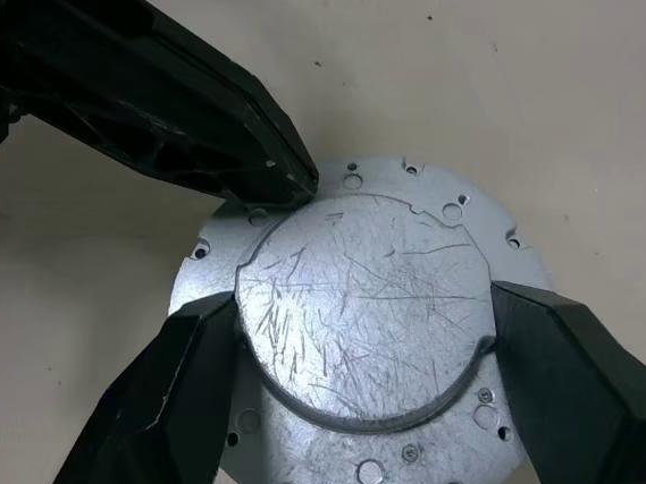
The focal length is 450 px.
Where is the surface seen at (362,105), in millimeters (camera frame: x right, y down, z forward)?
(15, -51, 169)

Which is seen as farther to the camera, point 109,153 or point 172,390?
point 109,153

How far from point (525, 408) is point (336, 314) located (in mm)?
41

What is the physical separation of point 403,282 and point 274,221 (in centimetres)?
3.4

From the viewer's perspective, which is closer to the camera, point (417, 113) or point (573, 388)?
point (573, 388)

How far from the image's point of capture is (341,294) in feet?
0.324

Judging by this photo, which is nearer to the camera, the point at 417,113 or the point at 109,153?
the point at 109,153

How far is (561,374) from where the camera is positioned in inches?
2.89

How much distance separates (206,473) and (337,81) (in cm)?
14.3

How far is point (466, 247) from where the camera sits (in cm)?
10.4

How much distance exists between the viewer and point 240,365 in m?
0.096

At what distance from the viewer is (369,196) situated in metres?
0.109

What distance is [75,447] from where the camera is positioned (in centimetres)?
6.0

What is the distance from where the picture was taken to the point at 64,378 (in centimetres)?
12.5

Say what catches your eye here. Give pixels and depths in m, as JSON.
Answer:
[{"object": "housing", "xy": [349, 342], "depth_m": 0.094}, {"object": "lid", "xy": [363, 321], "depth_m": 0.096}]

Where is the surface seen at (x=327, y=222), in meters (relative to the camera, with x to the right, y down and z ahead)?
(0.001, -0.005, 0.106)

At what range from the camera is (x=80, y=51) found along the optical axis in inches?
2.84

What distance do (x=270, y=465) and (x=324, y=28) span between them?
16.2 centimetres
